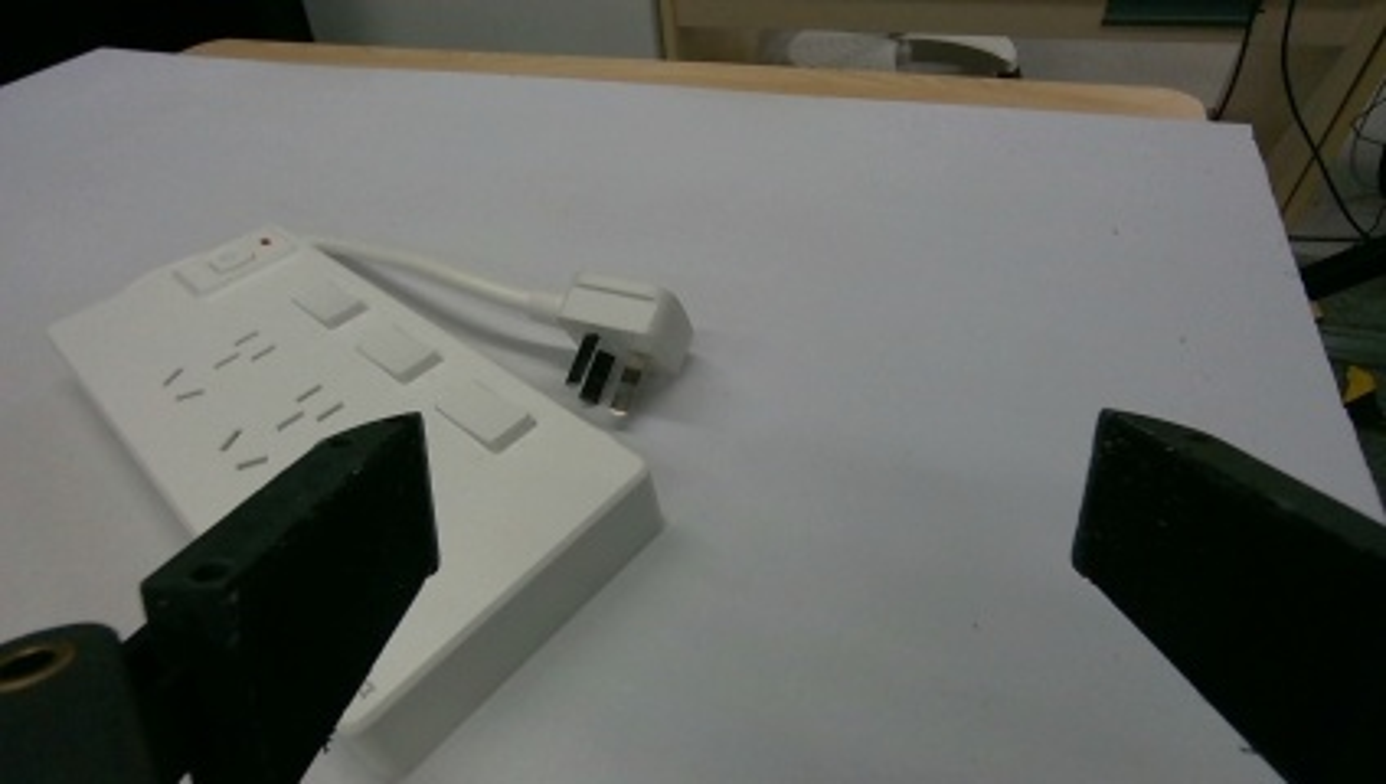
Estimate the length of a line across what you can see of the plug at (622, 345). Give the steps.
Actual size ≈ 4.0 cm
Opposite edges: (561, 325), (682, 365)
Size in pixels = √((682 - 561)² + (365 - 325)²) = 127 px
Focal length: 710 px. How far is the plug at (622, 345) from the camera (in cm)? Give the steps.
Distance = focal length · actual size / size in pixels = 710 · 4.0 / 127 = 22.4 cm
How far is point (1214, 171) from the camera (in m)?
0.30
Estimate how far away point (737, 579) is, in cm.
18.0
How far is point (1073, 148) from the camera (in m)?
0.33
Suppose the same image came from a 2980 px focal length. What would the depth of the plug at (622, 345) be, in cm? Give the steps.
Distance = focal length · actual size / size in pixels = 2980 · 4.0 / 127 = 93.9 cm
